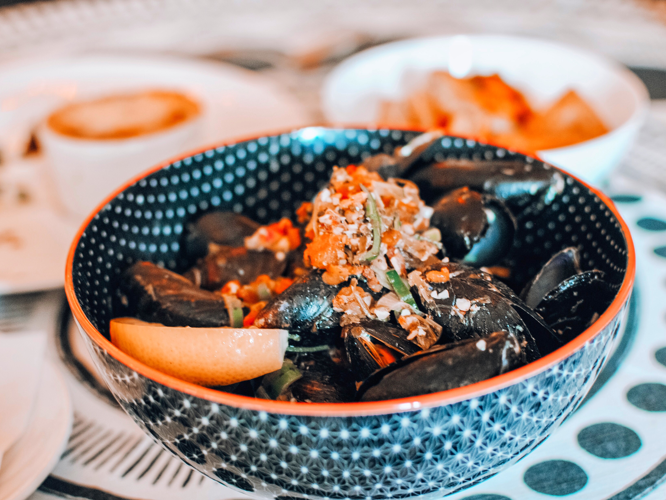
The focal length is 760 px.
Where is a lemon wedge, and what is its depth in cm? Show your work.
Location: (201, 349)
Opposite edges: (110, 338), (283, 359)
Apparent span = √((283 - 110)² + (359 - 338)²) = 174 px
True span ≈ 5.9 cm
Depth = focal length × true span / apparent span = 760 × 5.9 / 174 = 25.8 cm
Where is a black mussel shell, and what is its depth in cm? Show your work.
Location: (446, 367)
Opposite edges: (358, 392), (520, 348)
Apparent span = √((520 - 358)² + (392 - 348)²) = 168 px
True span ≈ 5.1 cm
Depth = focal length × true span / apparent span = 760 × 5.1 / 168 = 23.1 cm
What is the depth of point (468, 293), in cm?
26.8
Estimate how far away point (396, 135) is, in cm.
36.6
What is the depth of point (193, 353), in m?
0.25
